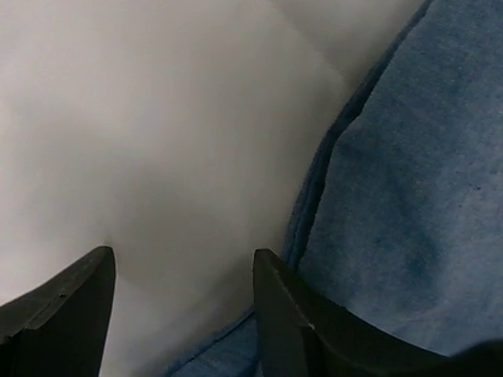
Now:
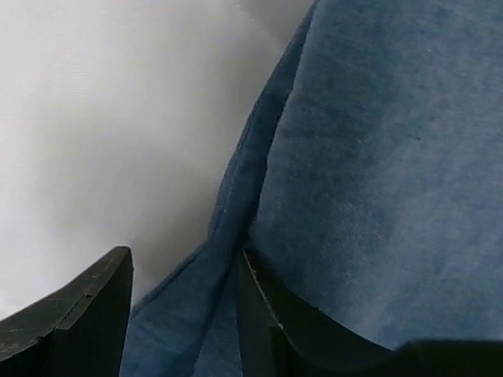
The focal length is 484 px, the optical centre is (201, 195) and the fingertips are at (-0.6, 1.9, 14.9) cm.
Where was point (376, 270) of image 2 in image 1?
[421, 302]
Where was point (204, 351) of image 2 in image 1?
out of view
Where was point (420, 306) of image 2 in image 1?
[470, 341]
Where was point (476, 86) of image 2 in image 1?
out of view
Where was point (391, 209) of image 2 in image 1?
[445, 251]
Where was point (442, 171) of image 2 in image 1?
[500, 218]
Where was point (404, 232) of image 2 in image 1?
[455, 272]
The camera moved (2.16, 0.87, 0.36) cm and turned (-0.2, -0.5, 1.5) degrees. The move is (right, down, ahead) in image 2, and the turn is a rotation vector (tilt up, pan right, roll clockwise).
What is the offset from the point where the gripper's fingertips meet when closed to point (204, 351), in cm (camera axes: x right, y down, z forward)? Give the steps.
In image 1: out of view, so can't triangulate
Depth by eye ≈ 16.1 cm
Right of the camera = (x - centre x) * depth / focal length = (204 - 201) * 16.1 / 484 = 0.1 cm
Down from the camera = (y - centre y) * depth / focal length = (351 - 195) * 16.1 / 484 = 5.2 cm
Offset = (right, down, depth) - fingertips = (0.1, 5.2, 16.1) - (-0.6, 1.9, 14.9) = (0.7, 3.3, 1.2) cm
Between the fingers? no
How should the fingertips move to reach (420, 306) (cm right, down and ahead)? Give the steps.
In image 1: (470, 341)
Lens distortion: small
With the camera's turn undone = (470, 341) rotated by (0.2, 0.5, -1.5) degrees = (479, 333)
Parallax in x = 479 - 420 = 59 px
Pixels from centre = 479 - 201 = 278 px
Depth = (focal length * move right - pixels from centre * move ahead) / parallax = (484 * 2.16 - 278 * 0.36) / 59 = (1045.44 - 100.08) / 59 = 945.36 / 59 = 16.0 cm
Right of the camera = (x - centre x) * depth / focal length = (420 - 201) * 16.0 / 484 = 7.2 cm
Down from the camera = (y - centre y) * depth / focal length = (306 - 195) * 16.0 / 484 = 3.7 cm
Offset = (right, down, depth) - fingertips = (7.2, 3.7, 16.0) - (-0.6, 1.9, 14.9) = (7.8, 1.8, 1.1) cm
Between the fingers? no
